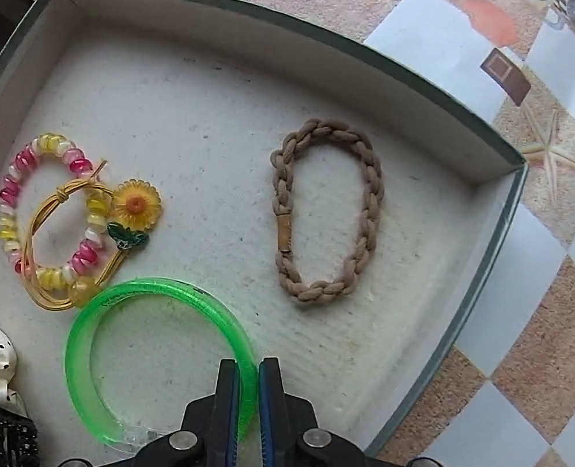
### Tell me the distance between the spot at (520, 344) and the spot at (245, 228). Measure in millimeters.
My estimate is 123 millimetres.

### What's the z-distance of the spot at (291, 73) from the camera in millimeters?
The spot at (291, 73) sits about 127 millimetres away.

### The spot at (245, 228): how much farther than the spot at (220, 394) in millimeters?
The gap is 33 millimetres.

### The spot at (326, 265) is how far from the camera in millimeters?
Roughly 122 millimetres.

### I need to know if the spot at (466, 213) is closer than 270 millimetres to the camera. Return a boolean.
true

### Quick one: depth of the spot at (520, 344) in millimeters?
120 millimetres or so.

### Is the spot at (358, 319) less than 60 millimetres away from where the picture was taken? Return a boolean.
false

